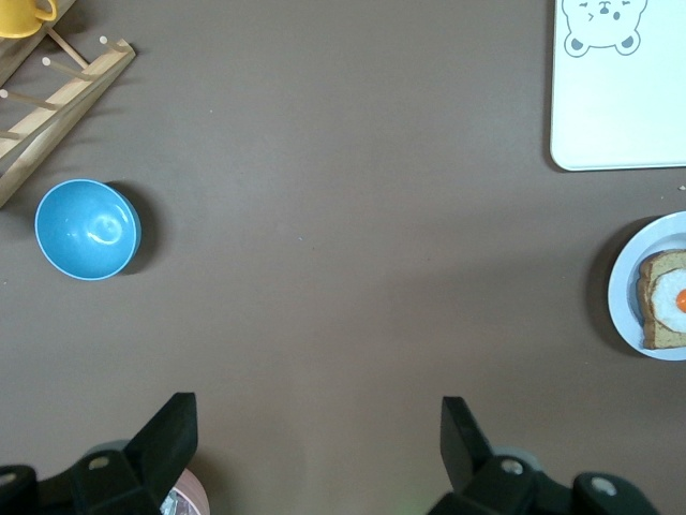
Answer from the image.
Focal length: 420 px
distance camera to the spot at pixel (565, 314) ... 63 centimeters.
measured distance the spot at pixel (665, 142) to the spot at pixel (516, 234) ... 24 centimeters.
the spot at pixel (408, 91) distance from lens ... 57 centimeters.
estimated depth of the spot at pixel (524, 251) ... 61 centimeters.
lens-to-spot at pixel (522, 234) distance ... 61 centimeters.
